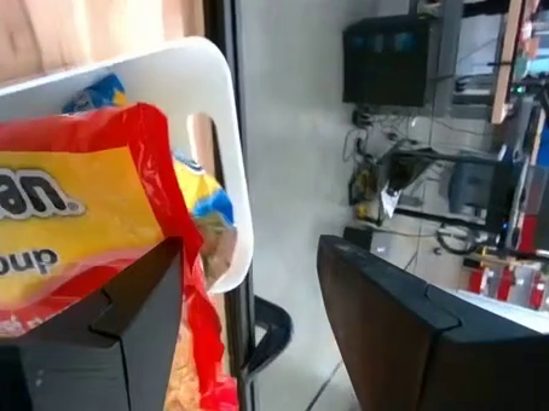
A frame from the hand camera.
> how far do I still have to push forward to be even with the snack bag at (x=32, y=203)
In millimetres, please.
7 millimetres
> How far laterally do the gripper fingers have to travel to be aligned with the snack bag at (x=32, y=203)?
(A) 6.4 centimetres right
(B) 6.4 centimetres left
(B) 6.4 centimetres left
